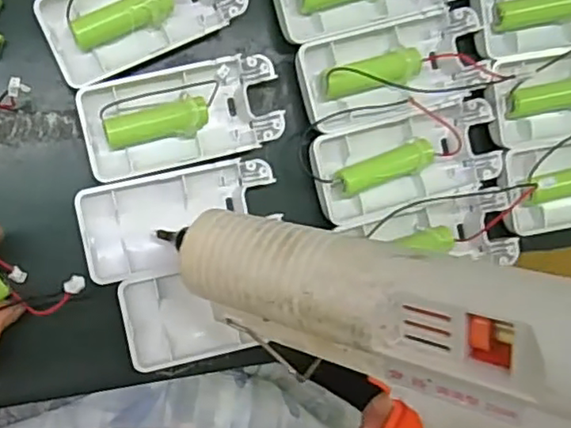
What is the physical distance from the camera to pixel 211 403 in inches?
13.45

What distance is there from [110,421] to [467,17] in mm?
274

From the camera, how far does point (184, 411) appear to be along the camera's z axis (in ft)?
1.099

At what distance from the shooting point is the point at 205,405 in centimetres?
34.0

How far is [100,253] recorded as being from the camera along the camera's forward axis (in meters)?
0.293

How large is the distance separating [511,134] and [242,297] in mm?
186

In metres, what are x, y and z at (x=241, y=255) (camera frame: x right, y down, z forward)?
(-0.019, 0.017, 0.248)

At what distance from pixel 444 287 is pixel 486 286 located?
12 mm

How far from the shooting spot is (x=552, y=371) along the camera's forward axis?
0.631ft

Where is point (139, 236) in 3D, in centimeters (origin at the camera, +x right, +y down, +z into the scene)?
(-7.2, 1.1, 30.1)

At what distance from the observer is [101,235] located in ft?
0.965

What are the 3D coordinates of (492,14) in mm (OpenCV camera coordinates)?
(99, -100, 342)

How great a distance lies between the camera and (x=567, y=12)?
13.82 inches

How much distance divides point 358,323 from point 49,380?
16.4 centimetres

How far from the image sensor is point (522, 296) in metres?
0.197

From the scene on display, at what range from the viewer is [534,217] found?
0.353 metres

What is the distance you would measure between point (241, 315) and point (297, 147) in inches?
3.97

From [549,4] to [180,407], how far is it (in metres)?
0.282
